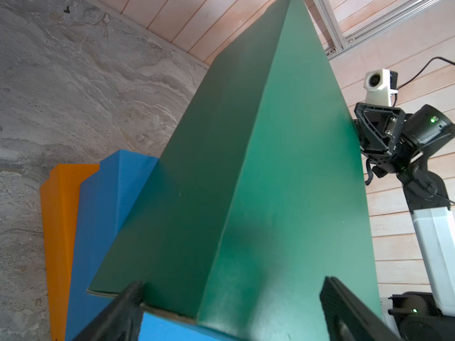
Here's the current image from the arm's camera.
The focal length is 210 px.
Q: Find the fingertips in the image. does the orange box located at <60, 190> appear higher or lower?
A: higher
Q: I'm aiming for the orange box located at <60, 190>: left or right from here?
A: left
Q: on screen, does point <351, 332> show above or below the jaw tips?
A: below
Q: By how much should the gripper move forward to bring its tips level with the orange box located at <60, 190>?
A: 143 millimetres
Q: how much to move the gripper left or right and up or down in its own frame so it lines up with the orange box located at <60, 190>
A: left by 198 millimetres, down by 45 millimetres
